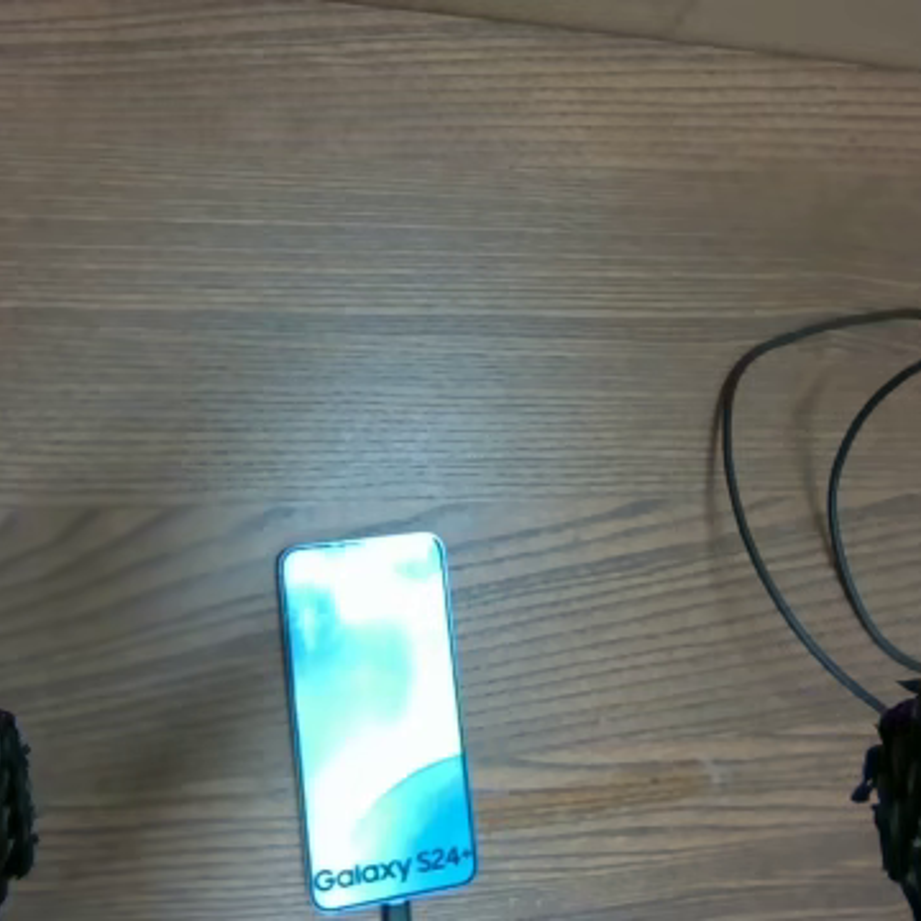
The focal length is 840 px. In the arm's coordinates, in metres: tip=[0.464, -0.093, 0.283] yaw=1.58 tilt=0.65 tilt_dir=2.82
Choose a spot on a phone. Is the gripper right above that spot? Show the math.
Phone: pixel (390, 848)
Spot straight below the gripper: (268, 631)
Gap right in the picture ≈ 0.055 m
Gap up in the picture ≈ -0.094 m
Picture right, in the arm's axes = (cos(yaw), sin(yaw)) = (cos(1.58), sin(1.58)) = (-0.009, 1.000)
Picture up, in the arm's axes = (-sin(yaw), cos(yaw)) = (-1.000, -0.009)
Move = gap right × picture right + gap up × picture up = 0.055 × (-0.009, 1.000) + (-0.094) × (-1.000, -0.009) = (0.094, 0.056) m
New position = tip + move = (0.464, -0.093) + (0.094, 0.056) = (0.558, -0.037) m
Length of the move = √(0.094² + 0.056²) = 0.109 m
Lined up (within 0.02 m)? 0.109 ≥ 0.02, so no
